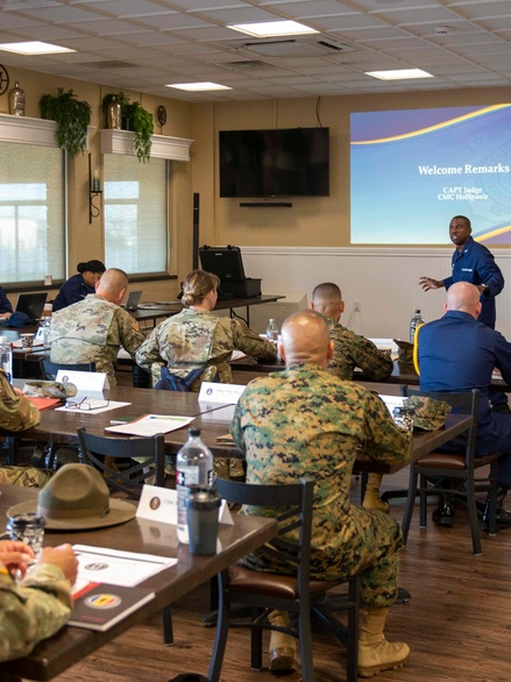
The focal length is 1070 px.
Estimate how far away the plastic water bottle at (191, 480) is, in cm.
311.1
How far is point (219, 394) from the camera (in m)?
4.918
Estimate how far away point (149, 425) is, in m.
4.293
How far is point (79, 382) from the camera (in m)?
5.078
